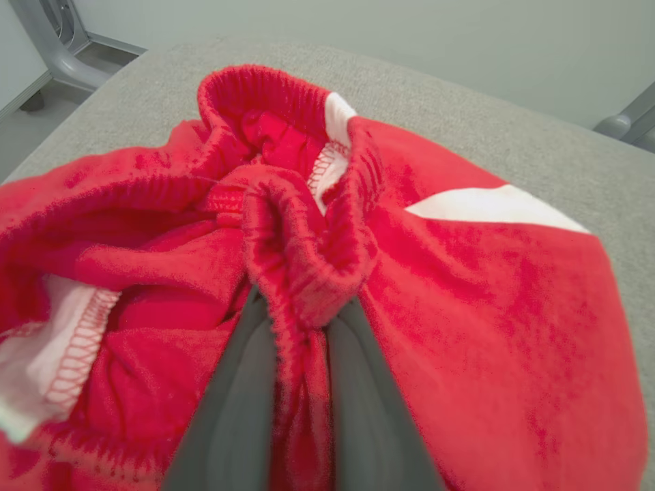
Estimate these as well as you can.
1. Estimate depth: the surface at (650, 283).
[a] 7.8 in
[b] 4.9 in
a
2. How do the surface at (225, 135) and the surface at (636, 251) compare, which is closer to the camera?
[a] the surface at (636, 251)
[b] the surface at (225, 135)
b
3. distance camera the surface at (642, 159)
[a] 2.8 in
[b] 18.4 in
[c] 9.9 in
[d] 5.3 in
c
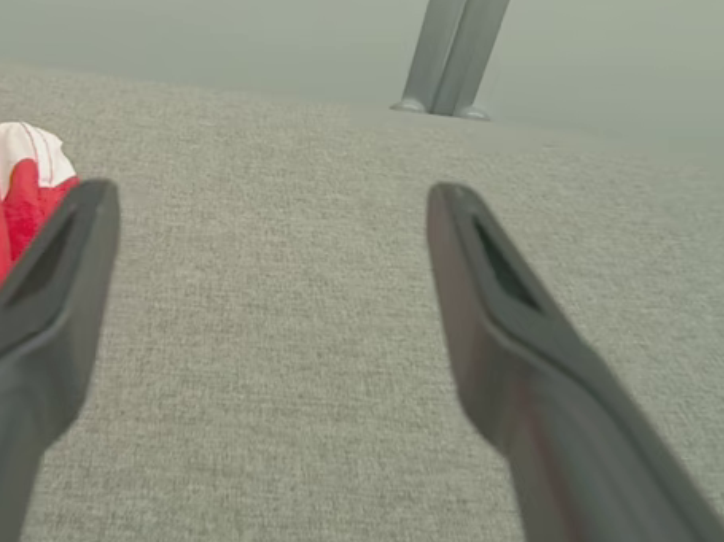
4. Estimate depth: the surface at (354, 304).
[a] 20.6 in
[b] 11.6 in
b
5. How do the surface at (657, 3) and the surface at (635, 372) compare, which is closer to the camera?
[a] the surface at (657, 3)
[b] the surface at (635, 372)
b
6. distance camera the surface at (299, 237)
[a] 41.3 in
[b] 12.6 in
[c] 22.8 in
b
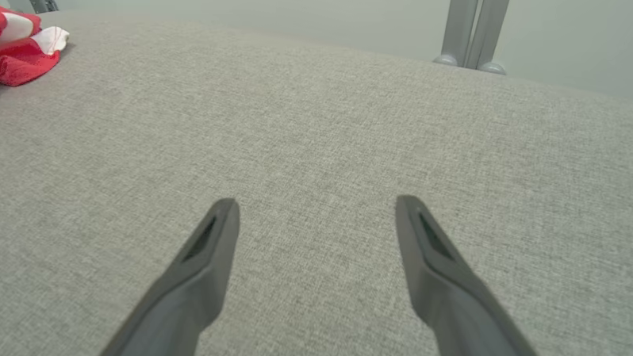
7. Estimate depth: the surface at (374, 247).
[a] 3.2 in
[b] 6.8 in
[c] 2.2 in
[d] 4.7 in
b
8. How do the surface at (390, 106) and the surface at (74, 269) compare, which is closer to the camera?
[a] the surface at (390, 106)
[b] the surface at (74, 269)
b
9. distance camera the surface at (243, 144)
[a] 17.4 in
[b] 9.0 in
b
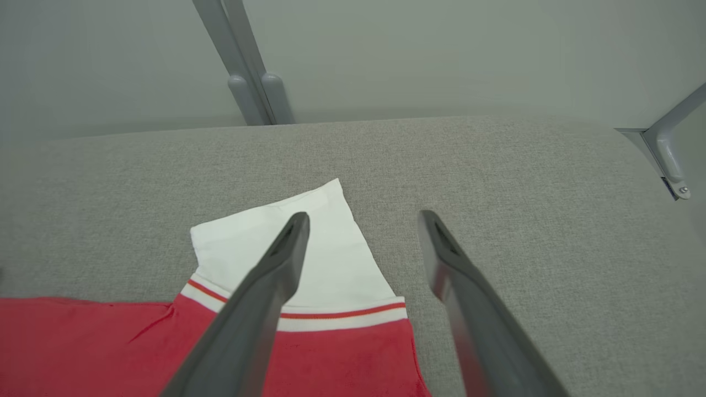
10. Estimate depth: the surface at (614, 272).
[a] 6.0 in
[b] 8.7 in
b
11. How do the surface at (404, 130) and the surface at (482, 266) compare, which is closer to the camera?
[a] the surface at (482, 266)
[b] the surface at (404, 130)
a
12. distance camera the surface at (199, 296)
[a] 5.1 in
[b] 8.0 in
b
